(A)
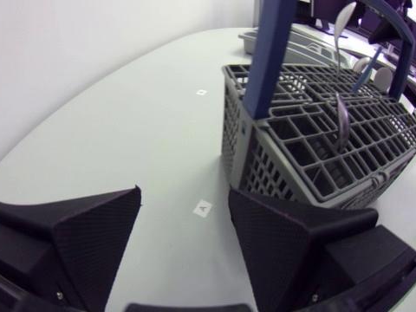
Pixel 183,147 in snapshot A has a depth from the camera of 26.4 cm.
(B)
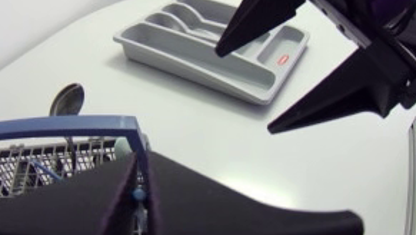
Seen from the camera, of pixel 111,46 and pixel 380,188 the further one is pixel 111,46.
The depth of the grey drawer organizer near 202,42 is 64.8 cm.
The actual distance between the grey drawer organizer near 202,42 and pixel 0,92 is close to 45.3 cm.
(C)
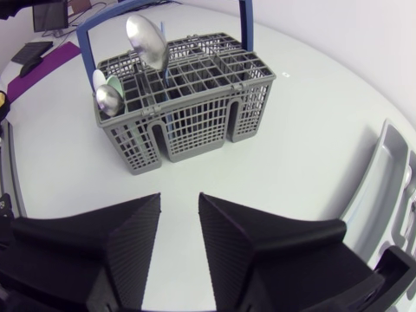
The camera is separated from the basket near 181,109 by 20.7 cm.
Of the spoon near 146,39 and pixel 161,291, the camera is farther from pixel 161,291.
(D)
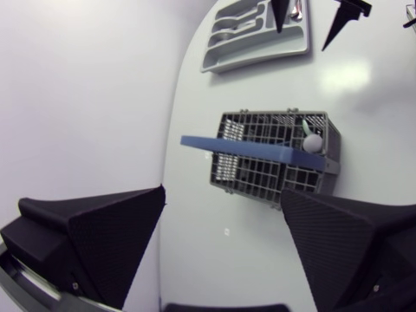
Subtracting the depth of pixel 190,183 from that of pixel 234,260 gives -17.7 cm.
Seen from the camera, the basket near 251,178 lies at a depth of 33.2 cm.
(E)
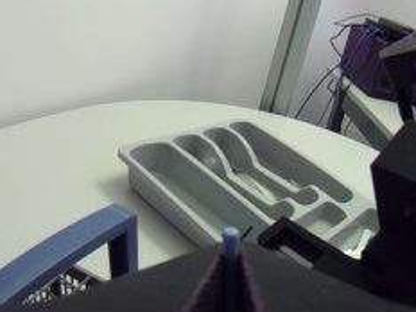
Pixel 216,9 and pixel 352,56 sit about 58.0 cm from each other.
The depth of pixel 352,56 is 132.5 cm.
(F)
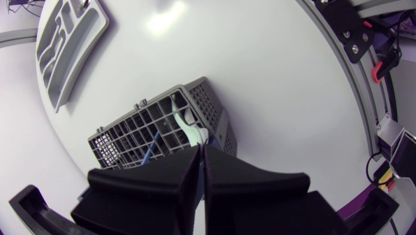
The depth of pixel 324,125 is 25.0 cm.
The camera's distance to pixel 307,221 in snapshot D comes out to 7.3 cm.
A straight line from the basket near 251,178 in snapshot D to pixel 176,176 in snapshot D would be 43.5 cm long.
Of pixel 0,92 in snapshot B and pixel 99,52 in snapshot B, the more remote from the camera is pixel 99,52 in snapshot B.
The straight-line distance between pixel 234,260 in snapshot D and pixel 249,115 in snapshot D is 37.6 cm.
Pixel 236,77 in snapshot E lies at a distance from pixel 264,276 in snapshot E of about 117.4 cm.
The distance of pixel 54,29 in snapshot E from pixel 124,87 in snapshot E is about 24.0 cm.
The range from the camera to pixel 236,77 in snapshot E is 121.8 cm.
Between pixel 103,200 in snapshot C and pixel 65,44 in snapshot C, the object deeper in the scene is pixel 65,44 in snapshot C.
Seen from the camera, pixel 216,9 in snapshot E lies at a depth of 100.6 cm.
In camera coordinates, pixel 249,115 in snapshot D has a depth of 34.5 cm.
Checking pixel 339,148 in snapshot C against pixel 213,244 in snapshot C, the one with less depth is pixel 213,244 in snapshot C.
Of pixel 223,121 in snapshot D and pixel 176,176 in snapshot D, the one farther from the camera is pixel 176,176 in snapshot D.
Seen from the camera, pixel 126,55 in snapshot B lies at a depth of 68.4 cm.
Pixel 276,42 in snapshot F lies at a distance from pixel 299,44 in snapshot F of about 4.4 cm.
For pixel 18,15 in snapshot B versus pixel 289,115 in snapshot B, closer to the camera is pixel 289,115 in snapshot B.
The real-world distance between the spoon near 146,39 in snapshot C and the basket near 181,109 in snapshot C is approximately 8.6 cm.
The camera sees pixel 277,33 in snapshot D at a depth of 41.7 cm.
